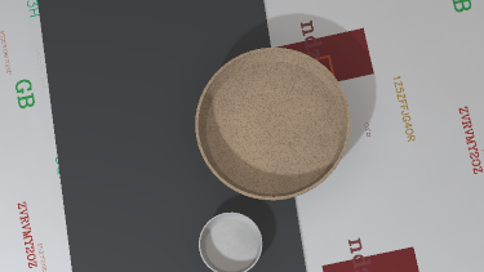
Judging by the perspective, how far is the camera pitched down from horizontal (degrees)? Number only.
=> 78
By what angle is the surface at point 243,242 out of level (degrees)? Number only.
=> 0
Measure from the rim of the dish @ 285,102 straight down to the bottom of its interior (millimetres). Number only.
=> 19
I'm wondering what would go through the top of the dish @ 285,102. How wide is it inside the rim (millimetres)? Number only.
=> 138
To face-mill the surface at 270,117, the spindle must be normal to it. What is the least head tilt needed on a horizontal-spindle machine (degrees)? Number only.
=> 90
